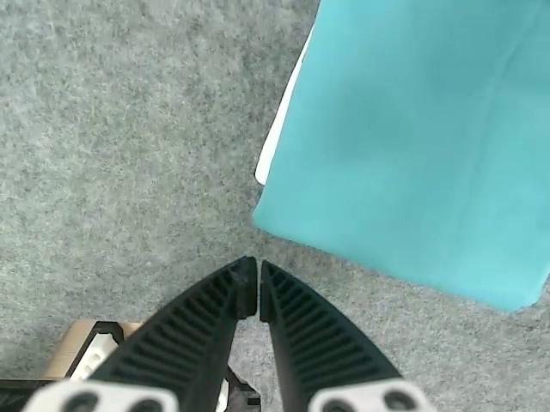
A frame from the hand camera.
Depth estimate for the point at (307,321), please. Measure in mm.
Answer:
Its depth is about 102mm.
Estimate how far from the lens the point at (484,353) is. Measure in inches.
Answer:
Looks like 10.9in.
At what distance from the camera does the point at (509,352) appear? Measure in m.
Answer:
It's roughly 0.277m from the lens.
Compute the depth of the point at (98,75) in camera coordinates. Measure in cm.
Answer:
About 20.5cm from the camera.
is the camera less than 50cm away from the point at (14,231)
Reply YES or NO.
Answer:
YES
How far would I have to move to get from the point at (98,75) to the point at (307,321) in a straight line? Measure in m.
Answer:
My estimate is 0.177m.
